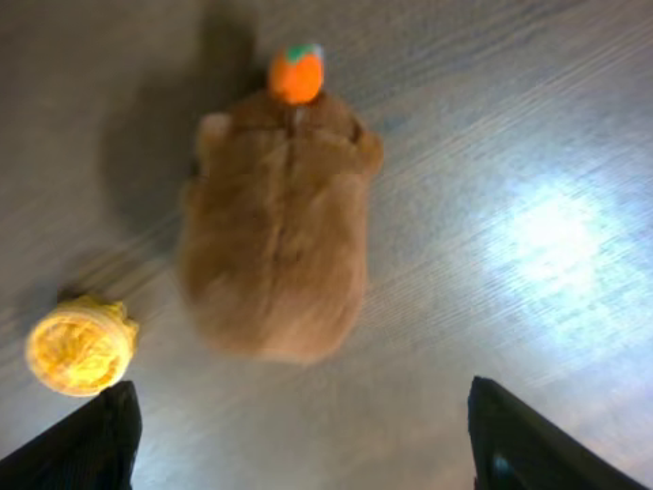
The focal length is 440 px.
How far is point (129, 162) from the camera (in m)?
0.221
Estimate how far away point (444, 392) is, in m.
0.274
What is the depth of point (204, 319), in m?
0.162
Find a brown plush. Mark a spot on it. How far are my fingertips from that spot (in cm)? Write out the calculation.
Where the fingertips would meet: at (291, 405), depth ≈ 9.5 cm
Brown plush: at (276, 195), depth ≈ 15.1 cm
Forward = object depth − fingertip depth = 15.1 − 9.5 = 5.6 cm
Right of the fingertips ≈ -0.5 cm
Down from the fingertips ≈ -5.1 cm
Distance = √(forward² + right² + down²) = √(5.6² + (-0.5)² + (-5.1)²) = 7.6 cm
